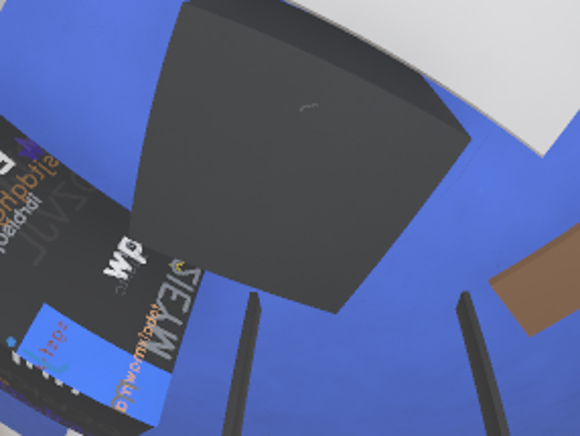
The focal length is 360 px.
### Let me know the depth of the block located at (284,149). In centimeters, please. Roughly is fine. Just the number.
7

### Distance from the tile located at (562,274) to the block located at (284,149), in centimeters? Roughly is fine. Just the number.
17

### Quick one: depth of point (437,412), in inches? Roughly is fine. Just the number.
10

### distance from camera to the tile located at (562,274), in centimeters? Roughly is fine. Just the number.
15

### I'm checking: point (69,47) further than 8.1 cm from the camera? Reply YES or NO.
YES

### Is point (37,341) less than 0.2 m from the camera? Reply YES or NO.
YES

